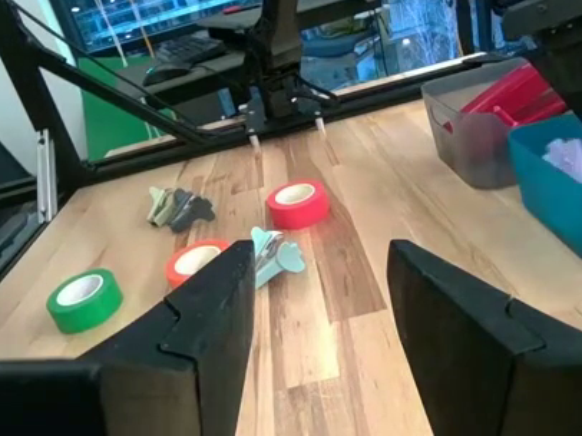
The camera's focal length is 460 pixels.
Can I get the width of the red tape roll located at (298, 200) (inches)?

About 2.5 inches.

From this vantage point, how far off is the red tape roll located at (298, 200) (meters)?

About 0.491 meters.

